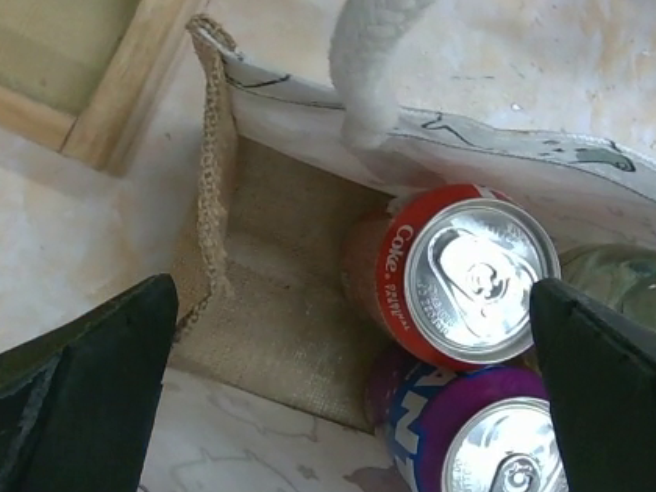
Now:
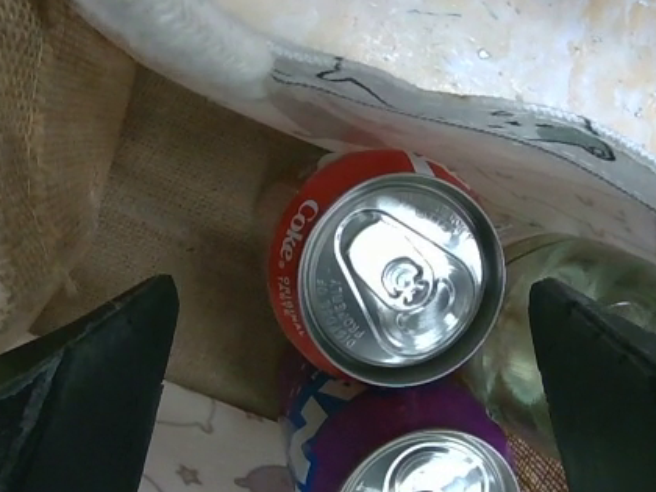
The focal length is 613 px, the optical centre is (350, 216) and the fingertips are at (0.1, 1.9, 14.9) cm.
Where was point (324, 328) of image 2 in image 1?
[425, 322]
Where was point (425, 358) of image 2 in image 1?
[505, 340]
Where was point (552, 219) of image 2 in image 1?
[590, 233]
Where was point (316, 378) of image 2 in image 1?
[410, 378]
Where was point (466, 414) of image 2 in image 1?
[539, 387]
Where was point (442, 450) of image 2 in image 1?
[524, 415]
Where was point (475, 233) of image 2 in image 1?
[534, 241]
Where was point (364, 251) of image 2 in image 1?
[451, 260]
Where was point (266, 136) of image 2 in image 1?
[343, 188]
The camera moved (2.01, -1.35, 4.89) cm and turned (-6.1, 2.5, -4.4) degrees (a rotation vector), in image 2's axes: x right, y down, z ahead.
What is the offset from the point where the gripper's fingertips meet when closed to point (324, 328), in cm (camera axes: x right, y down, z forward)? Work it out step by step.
In image 1: (425, 322)
Lens distortion: small
With the camera's turn undone = (425, 322) rotated by (6.1, -2.5, 4.4) degrees = (391, 260)
Parallax in y = 260 - 328 = -68 px
Pixels from centre = 260 - 216 = 44 px
Depth = (focal length × move down - pixels from centre × move ahead) / parallax = (613 × (-1.35) - 44 × 4.89) / (-68) = (-827.55 - 215.16) / (-68) = -1042.71 / (-68) = 15.3 cm
Right of the camera = (x - centre x) × depth / focal length = (324 - 350) × 15.3 / 613 = -0.6 cm
Down from the camera = (y - centre y) × depth / focal length = (328 - 216) × 15.3 / 613 = 2.8 cm
Offset = (right, down, depth) - fingertips = (-0.6, 2.8, 15.3) - (0.1, 1.9, 14.9) = (-0.7, 0.9, 0.4) cm
Between the fingers? yes
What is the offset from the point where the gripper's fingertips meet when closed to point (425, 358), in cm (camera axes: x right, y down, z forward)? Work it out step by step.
In image 1: (505, 340)
Lens distortion: small
With the camera's turn undone = (505, 340) rotated by (6.1, -2.5, 4.4) degrees = (467, 283)
Parallax in y = 283 - 358 = -75 px
Pixels from centre = 283 - 216 = 67 px
Depth = (focal length × move down - pixels from centre × move ahead) / parallax = (613 × (-1.35) - 67 × 4.89) / (-75) = (-827.55 - 327.63) / (-75) = -1155.18 / (-75) = 15.4 cm
Right of the camera = (x - centre x) × depth / focal length = (425 - 350) × 15.4 / 613 = 1.9 cm
Down from the camera = (y - centre y) × depth / focal length = (358 - 216) × 15.4 / 613 = 3.6 cm
Offset = (right, down, depth) - fingertips = (1.9, 3.6, 15.4) - (0.1, 1.9, 14.9) = (1.8, 1.7, 0.5) cm
Between the fingers? maybe
